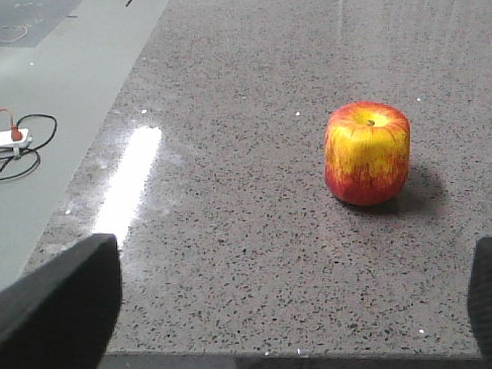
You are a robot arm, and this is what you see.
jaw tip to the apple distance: 234 mm.
